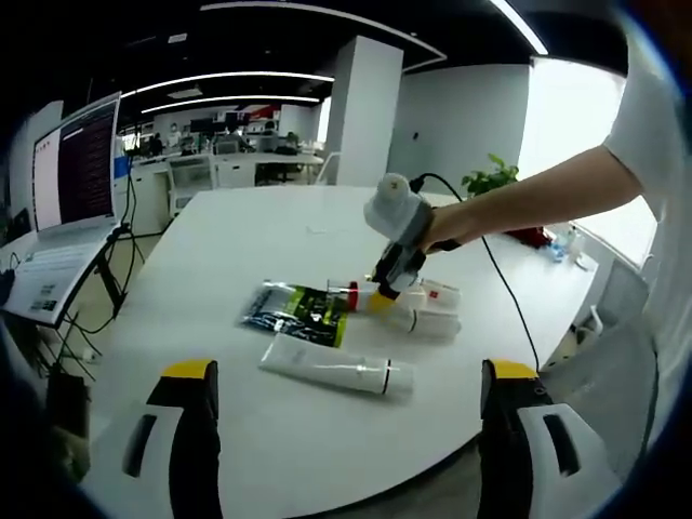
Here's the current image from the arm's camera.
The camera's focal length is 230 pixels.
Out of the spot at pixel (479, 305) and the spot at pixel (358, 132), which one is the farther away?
The spot at pixel (358, 132).
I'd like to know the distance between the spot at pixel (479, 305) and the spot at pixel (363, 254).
11.4 inches.
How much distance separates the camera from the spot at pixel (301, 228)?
24.9 inches.
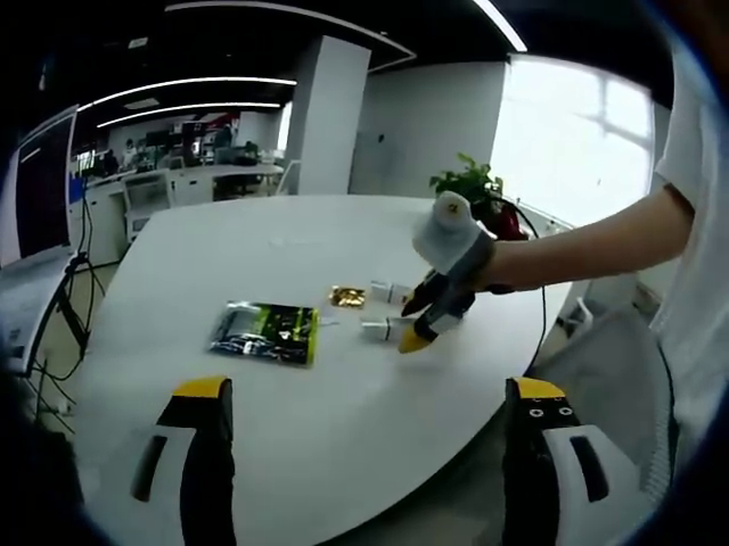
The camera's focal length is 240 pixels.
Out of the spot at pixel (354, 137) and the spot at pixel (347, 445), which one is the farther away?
The spot at pixel (354, 137).
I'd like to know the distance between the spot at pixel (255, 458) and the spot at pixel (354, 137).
130.3 inches.
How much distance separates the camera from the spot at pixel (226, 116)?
148.2 inches.
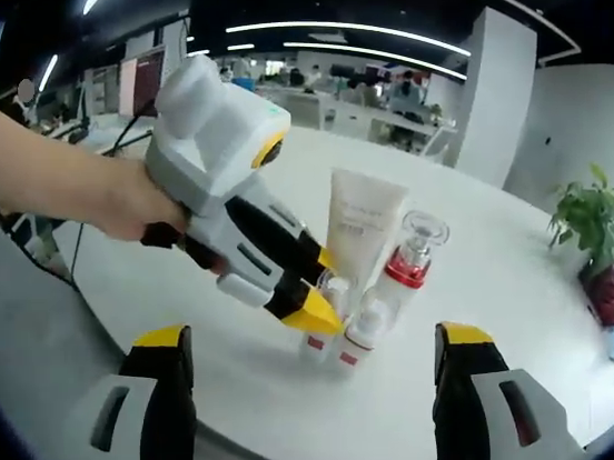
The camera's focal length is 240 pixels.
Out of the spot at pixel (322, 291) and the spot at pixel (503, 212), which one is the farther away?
The spot at pixel (503, 212).
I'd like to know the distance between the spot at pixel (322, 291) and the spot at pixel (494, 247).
20.9 inches.
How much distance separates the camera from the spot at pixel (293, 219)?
7.8 inches.
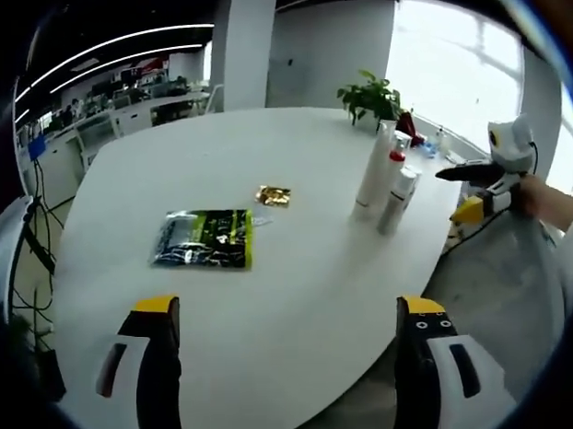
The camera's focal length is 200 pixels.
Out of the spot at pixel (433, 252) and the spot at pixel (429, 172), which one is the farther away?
The spot at pixel (429, 172).
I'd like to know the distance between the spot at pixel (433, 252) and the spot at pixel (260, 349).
13.7 inches.
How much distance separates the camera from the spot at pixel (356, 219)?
13.9 inches.
